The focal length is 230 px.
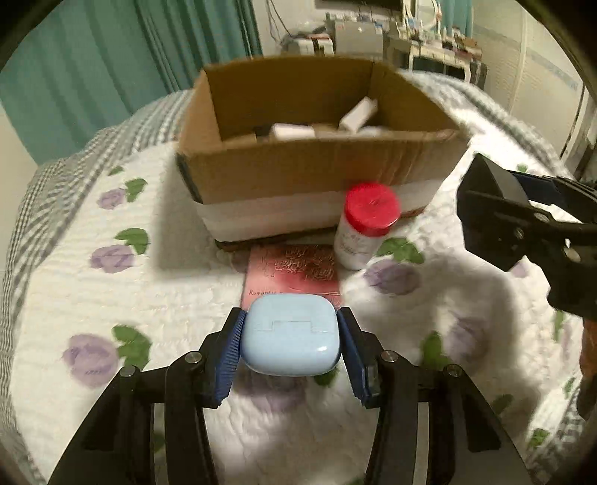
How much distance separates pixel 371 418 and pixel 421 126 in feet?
0.846

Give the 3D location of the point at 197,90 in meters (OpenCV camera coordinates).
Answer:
(-0.081, -0.144, 0.151)

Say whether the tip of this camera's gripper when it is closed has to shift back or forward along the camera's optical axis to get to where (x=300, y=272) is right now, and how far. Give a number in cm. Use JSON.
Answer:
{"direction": "forward", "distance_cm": 4.0}

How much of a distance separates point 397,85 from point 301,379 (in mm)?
300

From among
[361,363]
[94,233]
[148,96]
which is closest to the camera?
[361,363]

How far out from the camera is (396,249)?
0.189 metres

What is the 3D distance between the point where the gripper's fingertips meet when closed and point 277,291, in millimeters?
34

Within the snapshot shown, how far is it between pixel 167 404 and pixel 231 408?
0.282 feet

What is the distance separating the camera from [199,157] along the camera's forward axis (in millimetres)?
105

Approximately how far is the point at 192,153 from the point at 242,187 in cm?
3.6

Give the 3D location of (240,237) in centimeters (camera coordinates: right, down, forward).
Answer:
(-3.8, -1.4, 17.4)

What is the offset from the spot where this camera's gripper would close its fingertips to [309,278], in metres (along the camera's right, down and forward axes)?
(0.015, -0.018, 0.037)

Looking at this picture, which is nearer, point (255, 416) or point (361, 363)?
point (361, 363)

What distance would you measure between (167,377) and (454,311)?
0.600 ft

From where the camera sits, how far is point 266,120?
0.873 ft

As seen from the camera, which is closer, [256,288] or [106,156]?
[256,288]

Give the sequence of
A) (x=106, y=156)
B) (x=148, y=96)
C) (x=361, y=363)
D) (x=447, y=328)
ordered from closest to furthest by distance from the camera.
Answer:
1. (x=361, y=363)
2. (x=447, y=328)
3. (x=106, y=156)
4. (x=148, y=96)

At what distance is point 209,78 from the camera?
7.55 inches

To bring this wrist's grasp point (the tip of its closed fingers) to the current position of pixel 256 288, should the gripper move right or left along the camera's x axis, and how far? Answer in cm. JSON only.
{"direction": "left", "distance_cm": 2.4}

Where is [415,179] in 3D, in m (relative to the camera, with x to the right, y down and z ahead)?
(0.095, -0.058, 0.149)

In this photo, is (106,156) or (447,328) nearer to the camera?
(447,328)

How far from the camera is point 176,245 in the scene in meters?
0.193

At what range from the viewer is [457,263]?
0.162 meters

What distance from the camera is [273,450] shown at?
104 mm

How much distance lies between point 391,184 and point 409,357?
120mm

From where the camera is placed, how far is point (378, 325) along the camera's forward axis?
0.145 meters

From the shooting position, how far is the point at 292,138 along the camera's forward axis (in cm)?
10.7
